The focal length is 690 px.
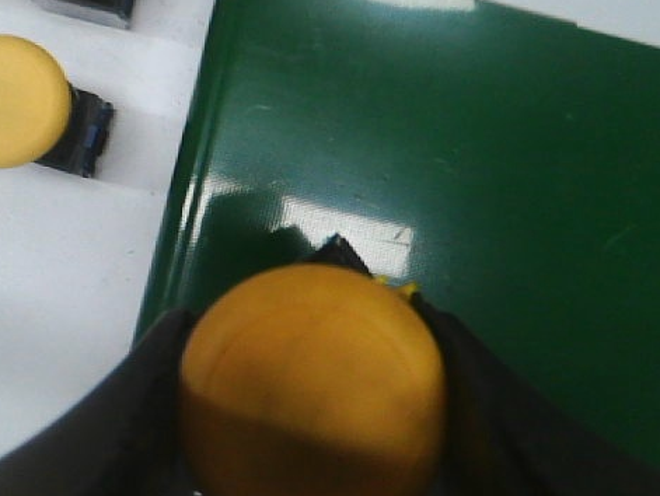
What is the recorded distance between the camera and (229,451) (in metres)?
0.092

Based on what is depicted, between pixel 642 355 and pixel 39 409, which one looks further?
pixel 39 409

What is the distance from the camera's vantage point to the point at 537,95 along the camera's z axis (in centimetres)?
21.3

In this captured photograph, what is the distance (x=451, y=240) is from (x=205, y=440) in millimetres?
133

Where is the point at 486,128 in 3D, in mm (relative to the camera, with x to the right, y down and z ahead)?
(48, -37, 211)

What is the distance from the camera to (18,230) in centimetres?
26.1

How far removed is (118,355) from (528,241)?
0.158 metres

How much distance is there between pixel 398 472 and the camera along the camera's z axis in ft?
0.307

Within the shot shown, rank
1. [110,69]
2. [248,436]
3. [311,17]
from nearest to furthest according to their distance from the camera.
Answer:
[248,436], [311,17], [110,69]

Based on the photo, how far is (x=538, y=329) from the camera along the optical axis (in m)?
0.216

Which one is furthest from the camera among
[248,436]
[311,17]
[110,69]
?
[110,69]

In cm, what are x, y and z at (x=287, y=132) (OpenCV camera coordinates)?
(-1.3, -3.5, 20.4)

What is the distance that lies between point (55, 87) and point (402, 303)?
0.136 meters

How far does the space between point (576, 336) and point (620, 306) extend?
0.66 inches

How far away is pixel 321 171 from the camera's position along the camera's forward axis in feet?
0.675

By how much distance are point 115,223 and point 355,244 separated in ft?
0.354

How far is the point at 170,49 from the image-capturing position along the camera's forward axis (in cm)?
26.5

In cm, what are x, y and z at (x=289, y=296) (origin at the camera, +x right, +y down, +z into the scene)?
(-0.6, 0.7, 9.6)

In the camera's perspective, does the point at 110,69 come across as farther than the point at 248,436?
Yes

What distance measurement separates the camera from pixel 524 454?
73 millimetres

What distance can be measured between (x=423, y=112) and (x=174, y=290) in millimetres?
92

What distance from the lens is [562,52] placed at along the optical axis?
0.213 m
